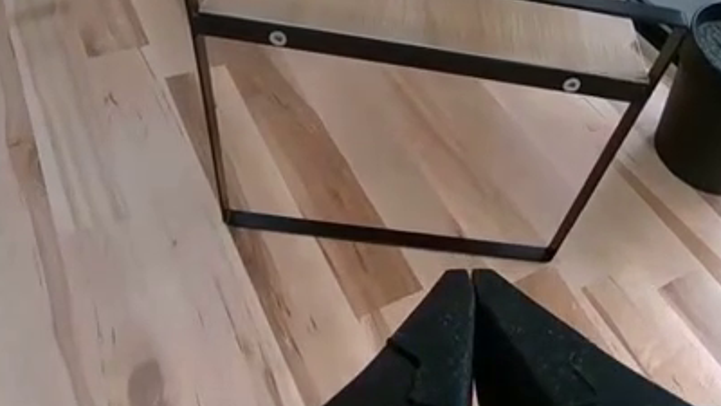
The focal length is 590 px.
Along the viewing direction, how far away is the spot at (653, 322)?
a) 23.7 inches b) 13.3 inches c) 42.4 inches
b)
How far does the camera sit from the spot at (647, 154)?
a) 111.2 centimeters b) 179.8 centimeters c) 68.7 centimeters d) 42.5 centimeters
d)
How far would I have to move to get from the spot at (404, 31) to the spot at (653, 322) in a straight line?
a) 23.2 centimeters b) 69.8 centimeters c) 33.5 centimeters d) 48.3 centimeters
a)
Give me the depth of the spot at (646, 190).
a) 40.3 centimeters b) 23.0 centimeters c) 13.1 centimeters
a)
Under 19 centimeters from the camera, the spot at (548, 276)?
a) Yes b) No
b)
